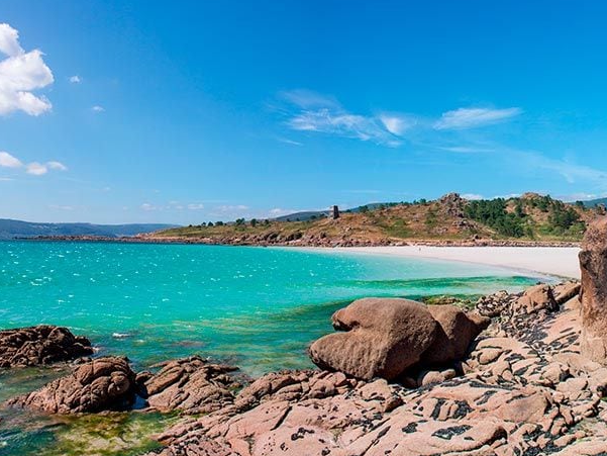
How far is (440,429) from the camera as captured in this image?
34.8ft

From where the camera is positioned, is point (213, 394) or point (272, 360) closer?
point (213, 394)

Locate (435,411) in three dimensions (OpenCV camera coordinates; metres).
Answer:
(3.34, 4.61, 11.88)

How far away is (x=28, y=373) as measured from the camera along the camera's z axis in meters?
21.1

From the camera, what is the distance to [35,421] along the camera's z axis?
15.5 metres

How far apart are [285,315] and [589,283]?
23.8 metres

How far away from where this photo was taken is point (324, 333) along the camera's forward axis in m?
28.3

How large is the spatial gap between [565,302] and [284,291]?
30197mm

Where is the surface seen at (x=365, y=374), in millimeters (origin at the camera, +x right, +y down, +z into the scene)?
(2139, 5048, 16352)

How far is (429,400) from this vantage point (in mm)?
12511

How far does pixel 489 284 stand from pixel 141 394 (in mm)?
43544

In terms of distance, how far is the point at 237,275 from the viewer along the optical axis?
73.8 metres

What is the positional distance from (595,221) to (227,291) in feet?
137

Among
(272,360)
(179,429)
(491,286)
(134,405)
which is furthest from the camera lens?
(491,286)

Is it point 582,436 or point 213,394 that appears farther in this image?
point 213,394

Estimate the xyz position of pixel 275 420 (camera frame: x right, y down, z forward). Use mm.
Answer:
(-757, 5270, 13159)

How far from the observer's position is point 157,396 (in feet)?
57.6

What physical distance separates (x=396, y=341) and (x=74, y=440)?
10.3m

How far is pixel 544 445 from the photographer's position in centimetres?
967

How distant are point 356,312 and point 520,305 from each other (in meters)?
14.0

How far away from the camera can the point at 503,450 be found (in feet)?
31.2

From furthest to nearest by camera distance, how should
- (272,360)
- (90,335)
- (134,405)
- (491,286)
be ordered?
(491,286), (90,335), (272,360), (134,405)
